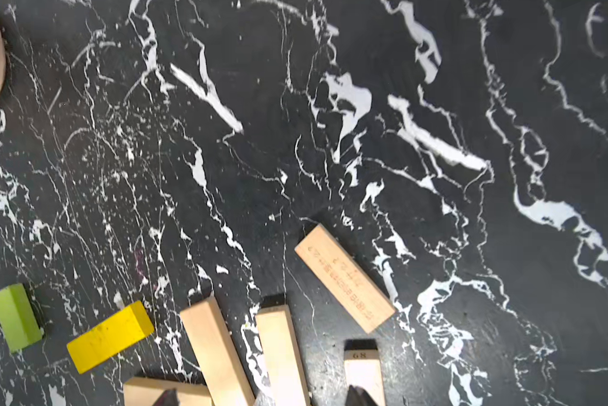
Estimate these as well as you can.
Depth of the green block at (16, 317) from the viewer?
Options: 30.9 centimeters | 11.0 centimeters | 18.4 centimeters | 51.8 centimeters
30.9 centimeters
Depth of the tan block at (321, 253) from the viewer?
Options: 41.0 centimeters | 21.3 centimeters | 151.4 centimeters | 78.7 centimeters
21.3 centimeters
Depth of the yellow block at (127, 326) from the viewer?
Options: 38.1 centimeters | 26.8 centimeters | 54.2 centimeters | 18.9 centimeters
26.8 centimeters
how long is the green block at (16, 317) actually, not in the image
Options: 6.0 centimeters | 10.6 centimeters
6.0 centimeters
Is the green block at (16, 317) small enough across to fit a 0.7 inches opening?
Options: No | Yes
No
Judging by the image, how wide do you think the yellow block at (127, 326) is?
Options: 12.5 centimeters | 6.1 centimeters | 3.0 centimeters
3.0 centimeters
